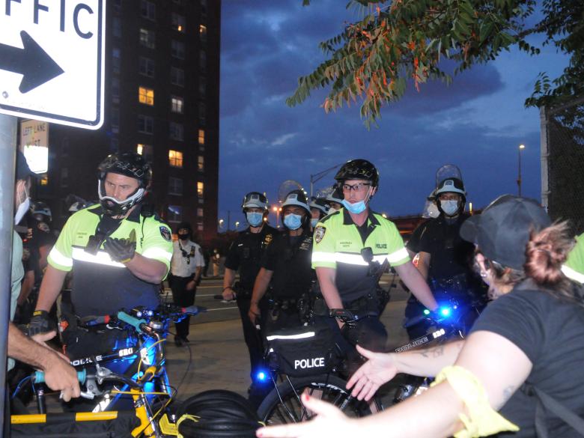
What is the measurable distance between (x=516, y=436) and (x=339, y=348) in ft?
7.12

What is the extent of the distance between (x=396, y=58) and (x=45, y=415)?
15.5 feet

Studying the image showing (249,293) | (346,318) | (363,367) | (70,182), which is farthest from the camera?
(70,182)

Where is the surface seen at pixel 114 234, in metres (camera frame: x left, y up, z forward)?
(1.23, -0.11, 4.00)

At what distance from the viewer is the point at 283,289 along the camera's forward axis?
599 cm

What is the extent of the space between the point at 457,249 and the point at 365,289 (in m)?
1.36

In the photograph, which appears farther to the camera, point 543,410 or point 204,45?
point 204,45

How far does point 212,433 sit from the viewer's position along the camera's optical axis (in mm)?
2721

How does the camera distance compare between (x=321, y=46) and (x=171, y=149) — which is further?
(x=171, y=149)

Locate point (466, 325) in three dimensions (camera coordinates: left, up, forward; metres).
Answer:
(-1.37, -0.83, 4.60)

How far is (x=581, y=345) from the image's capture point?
5.92ft

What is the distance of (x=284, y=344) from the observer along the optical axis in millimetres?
3828

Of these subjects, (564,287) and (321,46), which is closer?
(564,287)

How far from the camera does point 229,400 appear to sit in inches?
114

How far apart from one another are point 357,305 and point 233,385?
3000 mm

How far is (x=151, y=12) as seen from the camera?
175 ft

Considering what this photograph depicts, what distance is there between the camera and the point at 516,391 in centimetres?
188

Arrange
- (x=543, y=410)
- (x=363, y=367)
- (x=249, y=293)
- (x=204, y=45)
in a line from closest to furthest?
(x=543, y=410), (x=363, y=367), (x=249, y=293), (x=204, y=45)

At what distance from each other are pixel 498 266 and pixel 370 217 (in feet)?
9.73

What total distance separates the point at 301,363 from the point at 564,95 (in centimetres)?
656

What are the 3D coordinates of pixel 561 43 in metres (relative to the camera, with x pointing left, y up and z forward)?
(-3.96, 2.58, 8.64)

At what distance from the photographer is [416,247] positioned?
20.7 ft

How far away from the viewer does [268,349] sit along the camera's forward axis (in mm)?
3886
